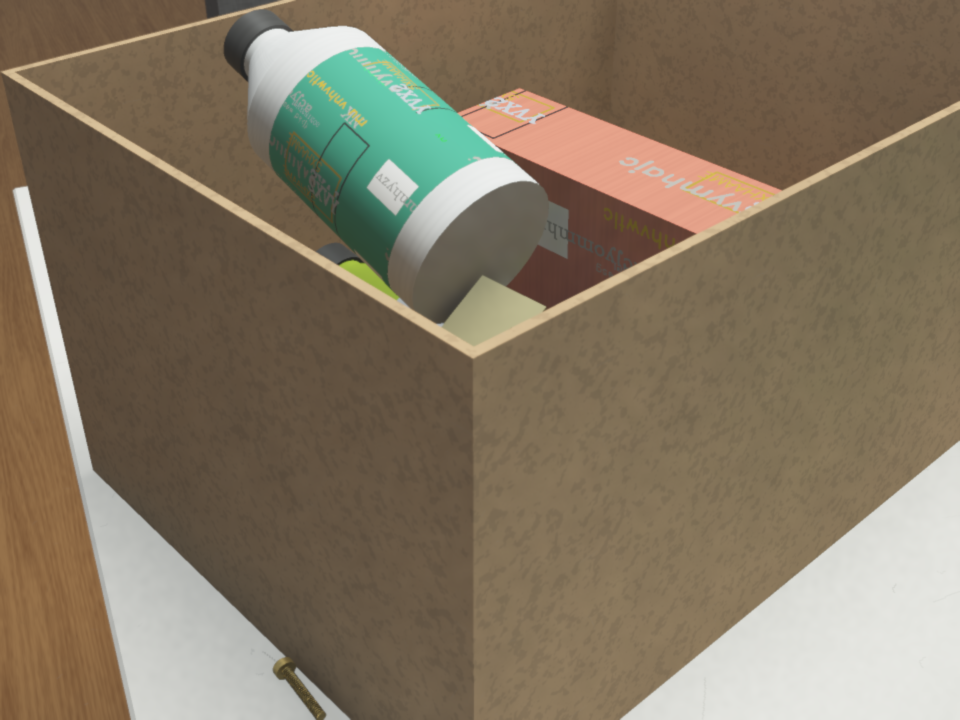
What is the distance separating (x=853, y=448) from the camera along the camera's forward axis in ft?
1.820

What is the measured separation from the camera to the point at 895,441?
58.9cm

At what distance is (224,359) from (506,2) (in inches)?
13.30

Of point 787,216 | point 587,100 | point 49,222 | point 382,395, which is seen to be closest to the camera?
point 382,395

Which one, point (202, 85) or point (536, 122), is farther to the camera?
point (536, 122)

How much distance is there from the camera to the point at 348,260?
0.548 meters

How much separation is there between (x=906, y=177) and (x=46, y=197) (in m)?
0.366

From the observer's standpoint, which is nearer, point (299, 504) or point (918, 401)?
point (299, 504)

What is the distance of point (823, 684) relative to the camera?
0.516 m

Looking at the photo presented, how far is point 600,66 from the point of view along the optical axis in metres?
0.778

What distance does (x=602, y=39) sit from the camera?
2.522ft

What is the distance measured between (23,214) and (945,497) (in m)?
0.660

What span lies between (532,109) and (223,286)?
0.261m

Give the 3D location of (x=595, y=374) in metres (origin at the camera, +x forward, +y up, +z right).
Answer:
(0.377, -0.005, 0.036)

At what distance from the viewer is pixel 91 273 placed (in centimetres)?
52.5

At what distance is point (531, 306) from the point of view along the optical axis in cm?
46.2

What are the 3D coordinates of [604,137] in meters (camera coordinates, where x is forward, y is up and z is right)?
(0.606, 0.113, 0.063)
